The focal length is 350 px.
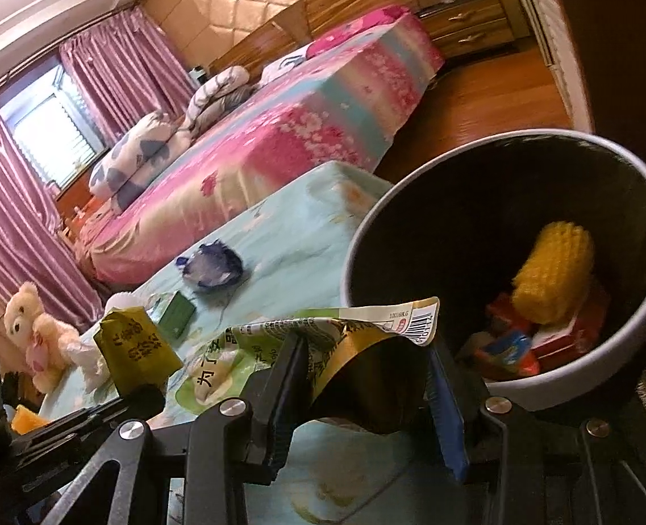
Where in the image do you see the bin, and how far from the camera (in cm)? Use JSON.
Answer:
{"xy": [570, 375], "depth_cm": 8.7}

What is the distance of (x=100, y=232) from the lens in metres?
1.65

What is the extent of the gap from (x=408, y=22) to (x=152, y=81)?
215.8 cm

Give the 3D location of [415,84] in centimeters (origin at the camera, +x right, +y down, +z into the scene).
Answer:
(36.6, -73.9, 130.2)

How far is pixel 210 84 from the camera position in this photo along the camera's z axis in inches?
69.63

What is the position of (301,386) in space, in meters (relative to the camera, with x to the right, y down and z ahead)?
(-0.006, 0.034, 0.093)

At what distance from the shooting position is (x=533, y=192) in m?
0.20

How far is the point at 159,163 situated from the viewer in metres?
1.52

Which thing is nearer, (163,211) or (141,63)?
(163,211)

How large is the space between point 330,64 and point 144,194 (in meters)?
0.95

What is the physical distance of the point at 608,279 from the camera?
0.18 metres

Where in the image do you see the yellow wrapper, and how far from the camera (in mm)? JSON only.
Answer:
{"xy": [136, 344], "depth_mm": 151}

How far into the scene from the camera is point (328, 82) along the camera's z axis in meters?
0.95

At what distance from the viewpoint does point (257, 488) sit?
16.0 cm

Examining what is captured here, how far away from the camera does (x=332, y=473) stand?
145 millimetres

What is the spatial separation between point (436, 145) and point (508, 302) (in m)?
1.11

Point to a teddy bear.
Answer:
(36,326)

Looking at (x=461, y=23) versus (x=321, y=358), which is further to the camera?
(x=461, y=23)

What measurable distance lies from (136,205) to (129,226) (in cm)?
21.9

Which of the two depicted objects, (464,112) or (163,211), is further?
(464,112)
